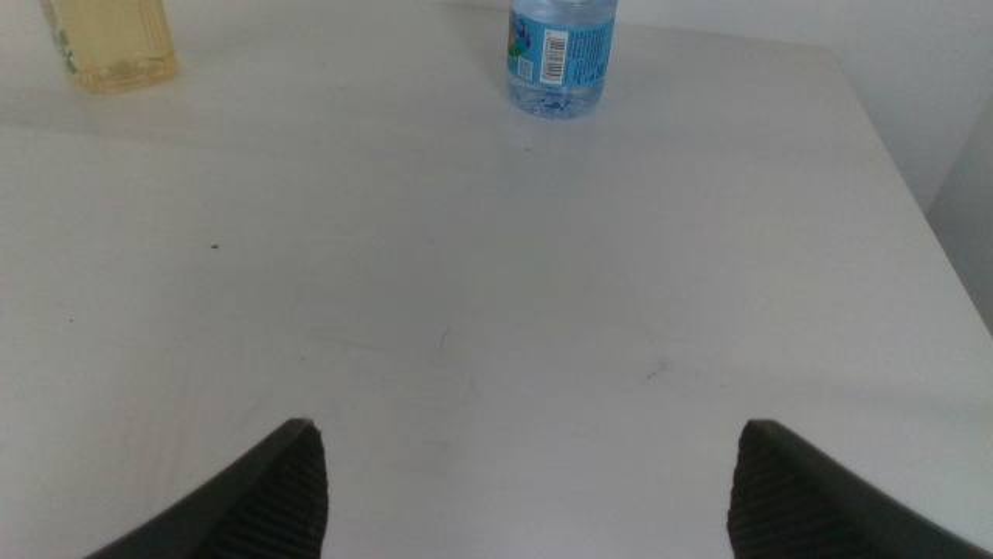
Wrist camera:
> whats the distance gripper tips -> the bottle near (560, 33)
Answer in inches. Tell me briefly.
The Euclidean distance from the gripper fingertips to the bottle near (560, 33) is 14.4 in.
